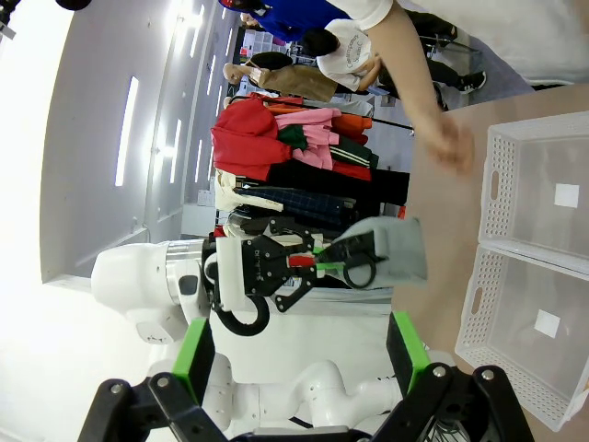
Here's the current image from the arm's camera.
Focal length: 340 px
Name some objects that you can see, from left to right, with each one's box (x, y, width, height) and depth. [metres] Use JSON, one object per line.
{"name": "red jacket", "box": [211, 99, 81, 81], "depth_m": 1.778}
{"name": "cream garment", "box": [214, 169, 69, 43], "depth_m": 1.956}
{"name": "mannequin", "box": [224, 63, 116, 39], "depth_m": 2.855}
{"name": "dark plaid garment", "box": [235, 188, 109, 38], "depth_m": 1.907}
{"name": "pink garment", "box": [275, 108, 66, 62], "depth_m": 1.791}
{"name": "black sneaker", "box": [437, 27, 21, 22], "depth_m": 1.934}
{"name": "black sneaker", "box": [456, 71, 31, 24], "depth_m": 1.709}
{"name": "white plastic basket", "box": [456, 247, 133, 184], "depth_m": 0.476}
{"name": "white plastic basket", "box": [479, 111, 110, 164], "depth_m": 0.477}

